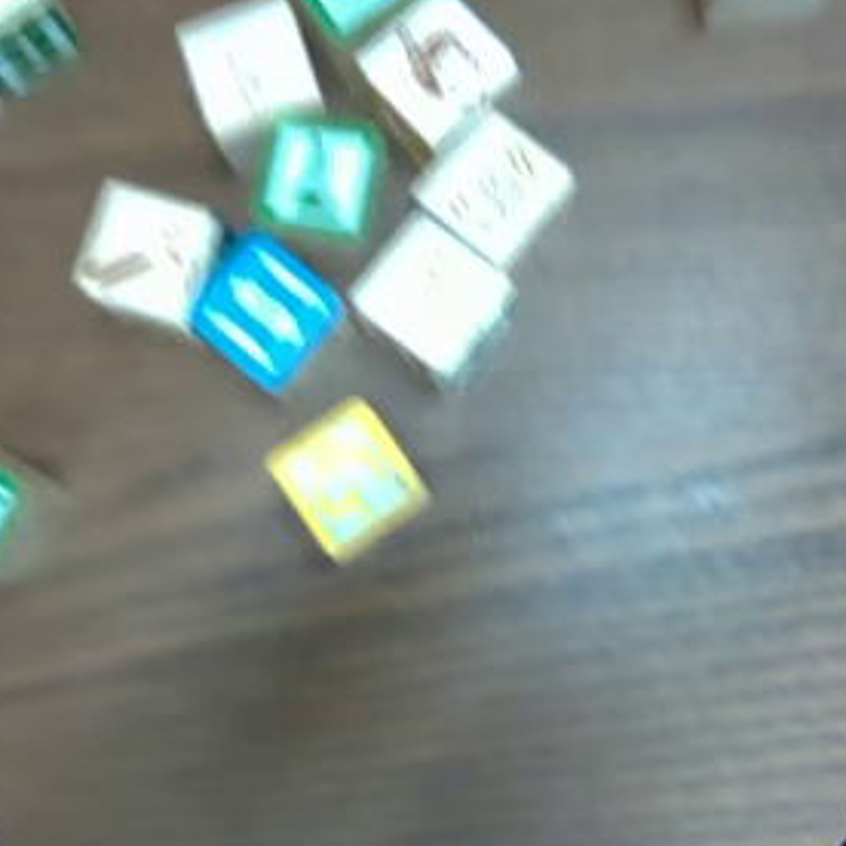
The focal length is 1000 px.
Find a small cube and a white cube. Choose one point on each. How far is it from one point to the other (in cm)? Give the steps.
Small cube: pixel (436, 295), depth ≈ 25.1 cm
White cube: pixel (243, 50), depth ≈ 25.9 cm
Offset across the image ≈ 8.3 cm
Depth offset = 25.9 − 25.1 = 0.8 cm
Total distance = √(offset across the image² + depth offset²) = √(8.3² + 0.8²) = 8.3 cm
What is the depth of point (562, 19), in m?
0.281
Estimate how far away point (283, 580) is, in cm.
28.3
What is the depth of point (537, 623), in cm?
27.4
